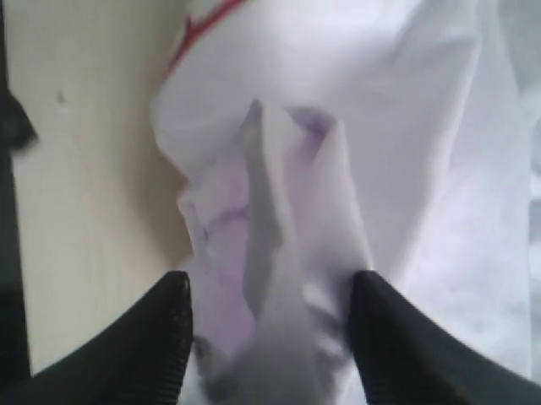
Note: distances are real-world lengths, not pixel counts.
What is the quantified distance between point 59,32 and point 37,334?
0.569 ft

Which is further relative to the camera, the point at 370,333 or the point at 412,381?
the point at 370,333

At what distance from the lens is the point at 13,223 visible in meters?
0.226

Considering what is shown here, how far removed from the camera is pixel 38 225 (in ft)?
0.737

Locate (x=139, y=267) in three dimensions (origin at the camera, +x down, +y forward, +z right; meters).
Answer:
(0.044, 0.223, -0.069)

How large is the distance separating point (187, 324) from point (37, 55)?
213mm

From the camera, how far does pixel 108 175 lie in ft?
0.766

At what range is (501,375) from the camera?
0.069 metres

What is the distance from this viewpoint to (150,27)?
0.259m

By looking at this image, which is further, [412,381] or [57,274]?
[57,274]

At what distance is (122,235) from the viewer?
226mm

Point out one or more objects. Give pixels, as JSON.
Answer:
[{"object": "T-shirt", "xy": [279, 194]}]

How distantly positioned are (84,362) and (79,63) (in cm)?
22.0

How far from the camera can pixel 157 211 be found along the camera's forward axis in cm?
23.1

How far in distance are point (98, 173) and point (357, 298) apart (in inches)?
6.88

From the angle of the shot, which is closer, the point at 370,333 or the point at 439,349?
the point at 439,349

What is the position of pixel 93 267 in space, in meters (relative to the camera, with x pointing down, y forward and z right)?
(0.043, 0.221, -0.093)

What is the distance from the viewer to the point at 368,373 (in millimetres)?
102
